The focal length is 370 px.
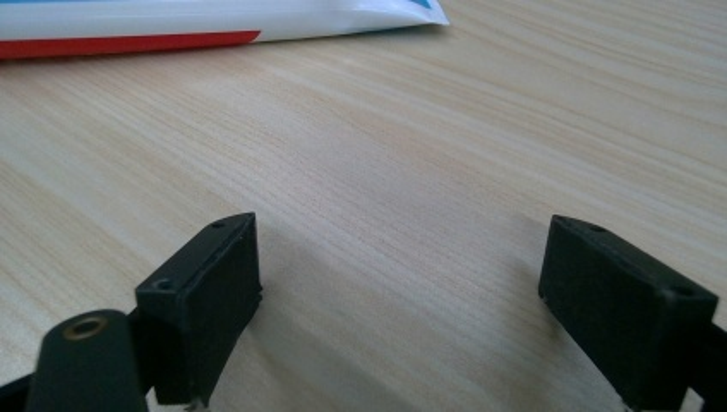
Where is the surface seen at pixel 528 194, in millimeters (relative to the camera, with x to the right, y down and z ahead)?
(54, -3, 120)

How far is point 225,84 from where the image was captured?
143 millimetres

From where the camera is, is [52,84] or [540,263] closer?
[540,263]

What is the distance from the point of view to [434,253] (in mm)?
110

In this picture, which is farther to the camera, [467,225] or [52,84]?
[52,84]

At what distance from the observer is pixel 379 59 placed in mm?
150

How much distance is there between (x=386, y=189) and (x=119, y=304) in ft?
0.28

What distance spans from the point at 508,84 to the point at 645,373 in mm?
111

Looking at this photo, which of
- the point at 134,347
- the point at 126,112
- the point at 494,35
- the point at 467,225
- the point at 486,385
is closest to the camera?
the point at 134,347

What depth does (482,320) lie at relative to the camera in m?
0.10

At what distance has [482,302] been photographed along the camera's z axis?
0.10 metres

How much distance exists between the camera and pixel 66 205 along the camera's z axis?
11.8 centimetres

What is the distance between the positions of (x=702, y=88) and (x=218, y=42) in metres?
0.19

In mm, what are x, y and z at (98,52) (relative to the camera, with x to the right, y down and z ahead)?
(-102, -59, 142)

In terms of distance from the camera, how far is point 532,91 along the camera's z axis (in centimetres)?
14.2

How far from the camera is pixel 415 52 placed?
0.499 feet

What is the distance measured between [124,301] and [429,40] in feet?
0.47

